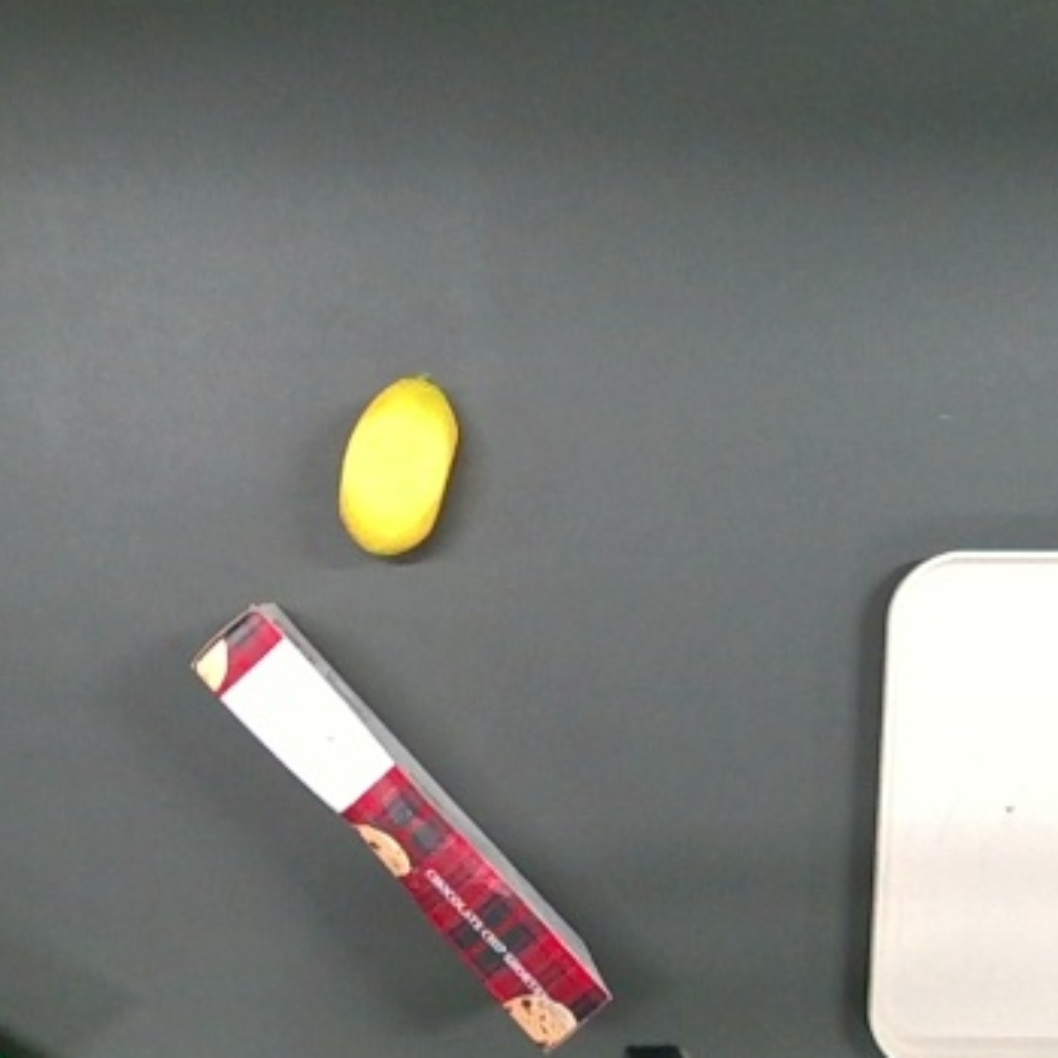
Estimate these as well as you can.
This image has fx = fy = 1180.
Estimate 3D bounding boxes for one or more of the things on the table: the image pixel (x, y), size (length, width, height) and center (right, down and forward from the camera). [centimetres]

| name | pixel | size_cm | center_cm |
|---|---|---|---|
| yellow lemon | [398, 459] | [7.8, 5.0, 4.2] | [-6.3, -2.8, 56.8] |

